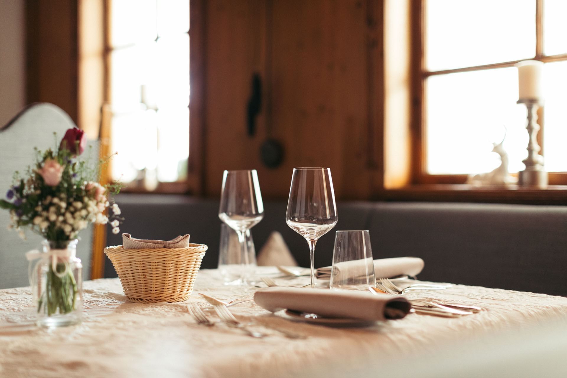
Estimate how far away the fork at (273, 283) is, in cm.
118.9
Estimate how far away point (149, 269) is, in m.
1.02
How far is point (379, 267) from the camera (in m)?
1.25
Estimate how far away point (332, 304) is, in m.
0.81
